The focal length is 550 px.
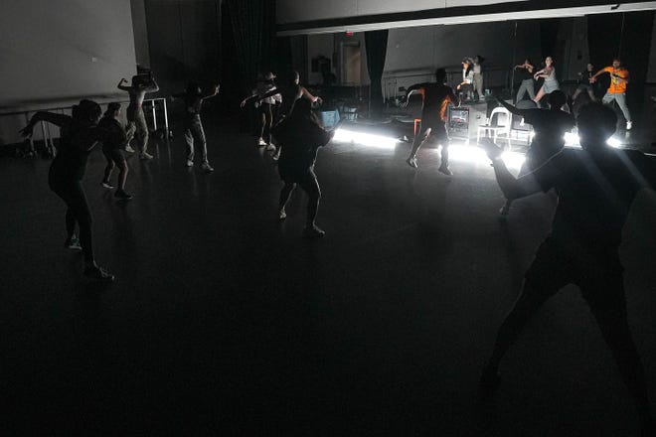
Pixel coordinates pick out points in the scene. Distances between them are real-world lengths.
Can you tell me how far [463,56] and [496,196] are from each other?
965cm

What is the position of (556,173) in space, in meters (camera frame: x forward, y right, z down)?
(2.72, 1.13, -0.22)

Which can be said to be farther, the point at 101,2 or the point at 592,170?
the point at 101,2

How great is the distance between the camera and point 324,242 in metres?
5.82

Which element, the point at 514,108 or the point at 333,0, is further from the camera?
the point at 333,0

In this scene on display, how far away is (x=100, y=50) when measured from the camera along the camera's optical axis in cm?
1268

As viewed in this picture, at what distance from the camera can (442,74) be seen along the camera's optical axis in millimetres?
8086

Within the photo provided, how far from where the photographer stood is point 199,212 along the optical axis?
277 inches

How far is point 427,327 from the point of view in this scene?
4016 mm

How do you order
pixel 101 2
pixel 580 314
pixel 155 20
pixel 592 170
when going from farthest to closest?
pixel 155 20
pixel 101 2
pixel 580 314
pixel 592 170

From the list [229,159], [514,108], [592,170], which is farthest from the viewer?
[229,159]

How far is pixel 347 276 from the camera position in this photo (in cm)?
495

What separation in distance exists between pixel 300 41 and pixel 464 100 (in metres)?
7.46

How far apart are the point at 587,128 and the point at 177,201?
5.93 meters

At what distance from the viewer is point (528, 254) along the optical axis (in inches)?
211

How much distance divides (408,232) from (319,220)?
3.67 ft

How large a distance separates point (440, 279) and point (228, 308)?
186 centimetres

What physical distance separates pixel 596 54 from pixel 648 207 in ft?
21.4

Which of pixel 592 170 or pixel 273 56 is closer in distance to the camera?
pixel 592 170

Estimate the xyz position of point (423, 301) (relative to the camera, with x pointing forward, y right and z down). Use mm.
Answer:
(4430, 775, 671)

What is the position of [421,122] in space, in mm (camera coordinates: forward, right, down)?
(8398, 1439, -1470)

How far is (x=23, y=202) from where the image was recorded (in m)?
7.59

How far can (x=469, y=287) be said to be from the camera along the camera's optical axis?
15.3ft
